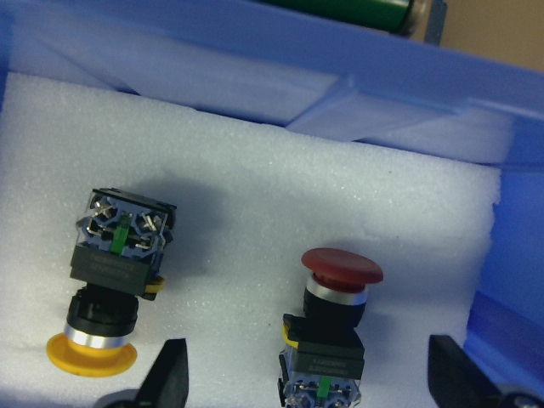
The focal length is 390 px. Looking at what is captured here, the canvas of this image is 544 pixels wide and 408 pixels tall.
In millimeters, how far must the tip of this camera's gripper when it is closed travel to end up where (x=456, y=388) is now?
58

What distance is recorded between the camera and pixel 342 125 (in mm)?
150

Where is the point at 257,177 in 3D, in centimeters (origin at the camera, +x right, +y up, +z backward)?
(-0.8, 1.4, -20.0)

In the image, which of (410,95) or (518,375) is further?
(518,375)

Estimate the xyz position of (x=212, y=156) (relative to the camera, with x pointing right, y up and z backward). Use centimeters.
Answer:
(-3.1, 2.4, -19.7)

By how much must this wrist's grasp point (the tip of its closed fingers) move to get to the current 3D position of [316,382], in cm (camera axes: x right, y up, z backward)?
(0.7, -2.5, -2.3)

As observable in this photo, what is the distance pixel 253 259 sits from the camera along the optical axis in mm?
204

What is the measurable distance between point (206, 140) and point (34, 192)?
8.7 cm

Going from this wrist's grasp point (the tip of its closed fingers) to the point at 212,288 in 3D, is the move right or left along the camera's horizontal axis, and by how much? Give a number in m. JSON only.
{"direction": "left", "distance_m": 0.044}

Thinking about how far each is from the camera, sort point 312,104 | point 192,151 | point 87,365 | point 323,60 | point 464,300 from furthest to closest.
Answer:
point 464,300 > point 192,151 > point 87,365 > point 312,104 > point 323,60

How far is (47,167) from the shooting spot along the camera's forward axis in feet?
0.62

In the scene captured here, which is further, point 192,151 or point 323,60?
point 192,151

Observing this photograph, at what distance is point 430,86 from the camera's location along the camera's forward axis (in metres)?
0.10

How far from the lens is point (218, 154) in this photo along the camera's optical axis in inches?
7.75

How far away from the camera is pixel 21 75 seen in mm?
185

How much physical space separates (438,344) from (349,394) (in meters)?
0.07

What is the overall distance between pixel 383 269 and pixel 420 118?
117 millimetres

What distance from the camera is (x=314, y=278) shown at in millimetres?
189

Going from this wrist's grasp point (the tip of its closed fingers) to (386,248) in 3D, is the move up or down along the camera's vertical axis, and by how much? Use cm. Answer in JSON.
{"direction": "up", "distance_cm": 3.5}

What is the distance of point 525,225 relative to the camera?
19.7 cm

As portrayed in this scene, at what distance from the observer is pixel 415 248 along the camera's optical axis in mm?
211

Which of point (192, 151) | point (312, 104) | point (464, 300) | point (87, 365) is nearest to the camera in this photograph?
point (312, 104)

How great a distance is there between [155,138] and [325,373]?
138 mm

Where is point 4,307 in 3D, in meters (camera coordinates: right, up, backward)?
(-0.134, -0.051, -0.196)

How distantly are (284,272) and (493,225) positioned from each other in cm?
11.7

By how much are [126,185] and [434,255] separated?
165mm

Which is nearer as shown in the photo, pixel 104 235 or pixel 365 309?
pixel 104 235
